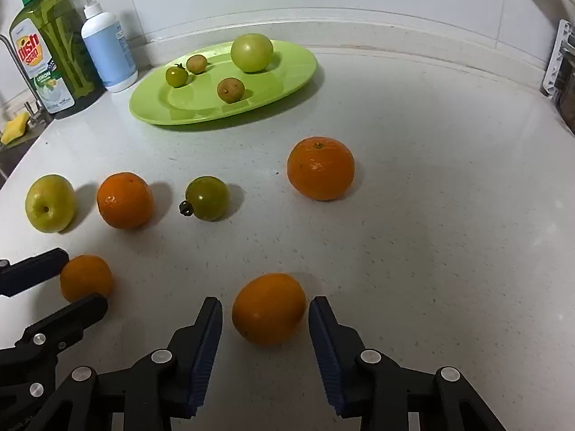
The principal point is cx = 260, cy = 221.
(1) Relative to the camera, what is the 3D location of the green apple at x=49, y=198? Give three values in m along the axes x right, y down, z forward.
Solution: [-0.167, -0.024, 0.168]
